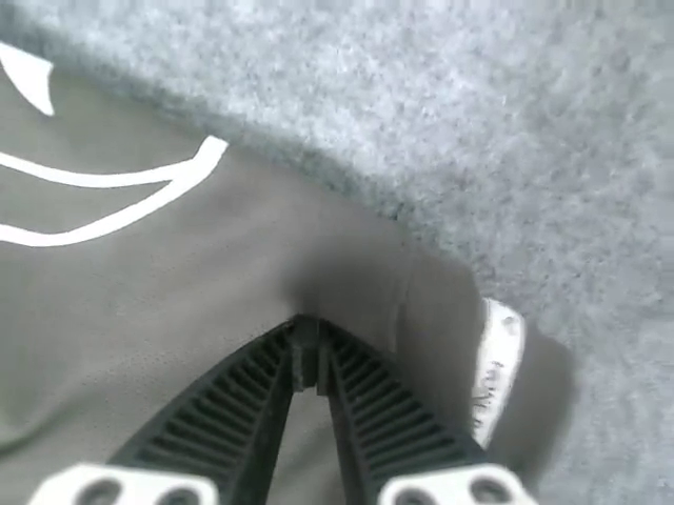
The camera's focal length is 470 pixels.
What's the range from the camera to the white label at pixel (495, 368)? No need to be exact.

14 cm from the camera.

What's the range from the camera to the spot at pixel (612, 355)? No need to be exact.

15 cm from the camera.

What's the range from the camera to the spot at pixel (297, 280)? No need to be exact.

13 cm from the camera.

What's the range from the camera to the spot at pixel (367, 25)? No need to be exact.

11 cm from the camera.

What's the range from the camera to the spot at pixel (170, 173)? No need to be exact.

12 cm from the camera.

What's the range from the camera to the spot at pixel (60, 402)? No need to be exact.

13 cm from the camera.

